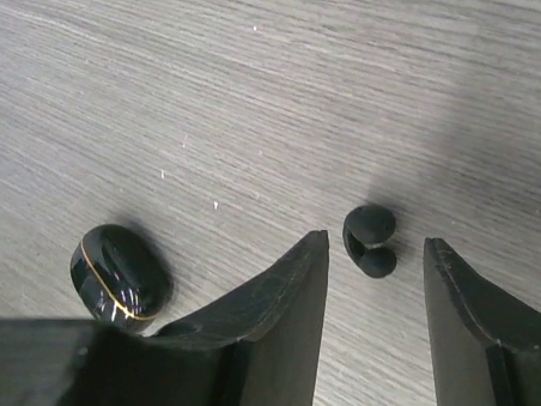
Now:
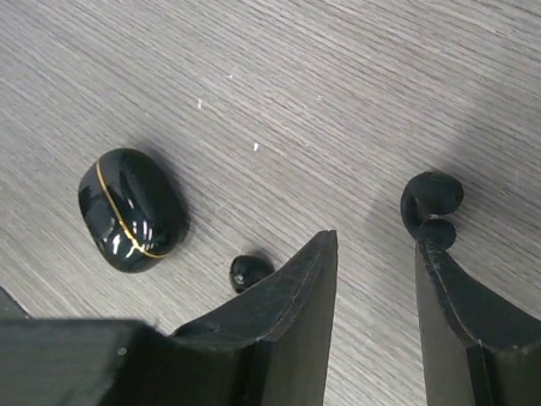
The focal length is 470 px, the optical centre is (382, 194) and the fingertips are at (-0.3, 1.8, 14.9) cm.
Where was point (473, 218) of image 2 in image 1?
[409, 241]
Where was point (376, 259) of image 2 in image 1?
[334, 290]
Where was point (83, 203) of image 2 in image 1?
[75, 278]
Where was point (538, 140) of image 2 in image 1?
[450, 162]
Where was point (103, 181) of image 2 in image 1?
[88, 258]
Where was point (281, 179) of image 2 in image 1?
[242, 230]
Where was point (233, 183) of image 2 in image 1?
[203, 241]
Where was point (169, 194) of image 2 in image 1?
[150, 259]
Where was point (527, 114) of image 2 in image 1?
[437, 139]
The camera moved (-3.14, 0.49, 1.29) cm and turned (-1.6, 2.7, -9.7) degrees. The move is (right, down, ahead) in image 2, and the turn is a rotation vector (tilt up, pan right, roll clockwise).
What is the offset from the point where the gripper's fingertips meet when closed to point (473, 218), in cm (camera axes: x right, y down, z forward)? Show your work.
In image 1: (409, 241)
Lens distortion: small
Without the rotation = (409, 241) rotated by (1.6, -2.7, 9.7) degrees = (380, 230)
Disparity in x = 380 − 473 = -93 px
Pixels from centre = 380 − 382 = -2 px
Depth = (focal length × move right − pixels from centre × move ahead) ÷ disparity = (470 × (-3.14) − (-2) × 1.29) ÷ (-93) = (-1475.8 − (-2.58)) ÷ (-93) = -1473.22 ÷ (-93) = 15.8 cm
Right of the camera = (x − centre x) × depth ÷ focal length = (473 − 382) × 15.8 ÷ 470 = 3.1 cm
Down from the camera = (y − centre y) × depth ÷ focal length = (218 − 194) × 15.8 ÷ 470 = 0.8 cm
Offset = (right, down, depth) − fingertips = (3.1, 0.8, 15.8) − (-0.3, 1.8, 14.9) = (3.4, -1.0, 0.9) cm
Between the fingers? maybe
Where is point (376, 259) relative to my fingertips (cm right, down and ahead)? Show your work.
In image 1: (334, 290)
Lens distortion: small
Without the rotation = (334, 290) rotated by (1.6, -2.7, 9.7) degrees = (297, 266)
Disparity in x = 297 − 376 = -79 px
Pixels from centre = 297 − 382 = -85 px
Depth = (focal length × move right − pixels from centre × move ahead) ÷ disparity = (470 × (-3.14) − (-85) × 1.29) ÷ (-79) = (-1475.8 − (-109.65)) ÷ (-79) = -1366.15 ÷ (-79) = 17.3 cm
Right of the camera = (x − centre x) × depth ÷ focal length = (376 − 382) × 17.3 ÷ 470 = -0.2 cm
Down from the camera = (y − centre y) × depth ÷ focal length = (259 − 194) × 17.3 ÷ 470 = 2.4 cm
Offset = (right, down, depth) − fingertips = (-0.2, 2.4, 17.3) − (-0.3, 1.8, 14.9) = (0.1, 0.6, 2.4) cm
Between the fingers? no
